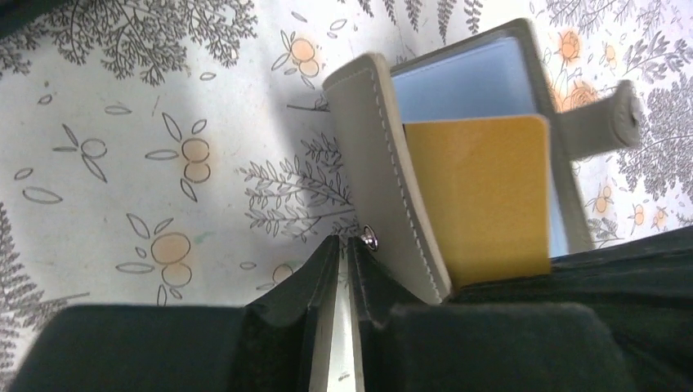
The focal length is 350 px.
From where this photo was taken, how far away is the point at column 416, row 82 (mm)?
141

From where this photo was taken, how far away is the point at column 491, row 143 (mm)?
85

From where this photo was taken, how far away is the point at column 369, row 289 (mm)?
90

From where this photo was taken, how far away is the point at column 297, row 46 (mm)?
147

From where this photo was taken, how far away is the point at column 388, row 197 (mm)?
105

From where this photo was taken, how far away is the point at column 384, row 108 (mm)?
94

